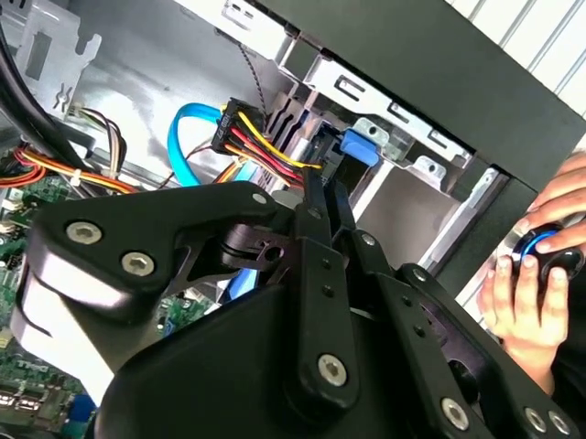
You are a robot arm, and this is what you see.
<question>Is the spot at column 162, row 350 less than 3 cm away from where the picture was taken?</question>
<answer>No</answer>
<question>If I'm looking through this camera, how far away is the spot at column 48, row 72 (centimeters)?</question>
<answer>21 cm</answer>
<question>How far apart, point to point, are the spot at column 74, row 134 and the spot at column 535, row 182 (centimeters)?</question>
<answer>30 cm</answer>
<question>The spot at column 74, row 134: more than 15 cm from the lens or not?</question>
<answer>Yes</answer>
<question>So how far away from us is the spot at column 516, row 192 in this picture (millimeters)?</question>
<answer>162 mm</answer>
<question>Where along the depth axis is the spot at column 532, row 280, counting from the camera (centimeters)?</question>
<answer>36 cm</answer>
